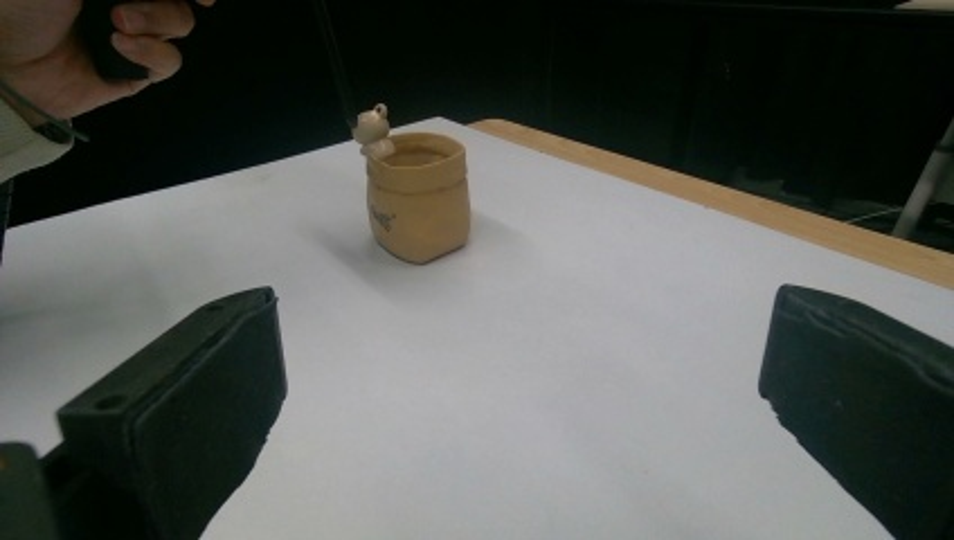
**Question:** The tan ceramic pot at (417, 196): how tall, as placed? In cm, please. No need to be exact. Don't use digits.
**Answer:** Eight centimetres

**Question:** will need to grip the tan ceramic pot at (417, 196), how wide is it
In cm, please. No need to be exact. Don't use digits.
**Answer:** Seven centimetres

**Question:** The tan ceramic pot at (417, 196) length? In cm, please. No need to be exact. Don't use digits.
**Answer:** Ten centimetres

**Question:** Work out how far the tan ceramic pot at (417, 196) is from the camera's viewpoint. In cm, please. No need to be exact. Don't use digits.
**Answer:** Thirty-four centimetres

